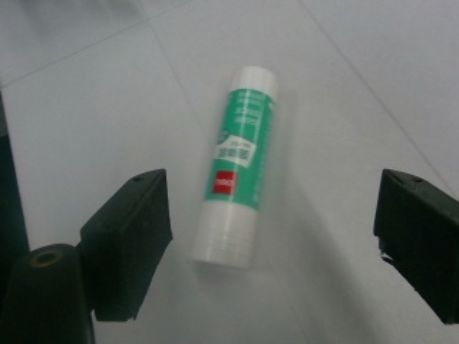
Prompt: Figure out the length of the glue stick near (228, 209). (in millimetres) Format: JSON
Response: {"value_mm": 93}

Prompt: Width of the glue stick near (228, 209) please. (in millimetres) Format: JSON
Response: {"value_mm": 22}

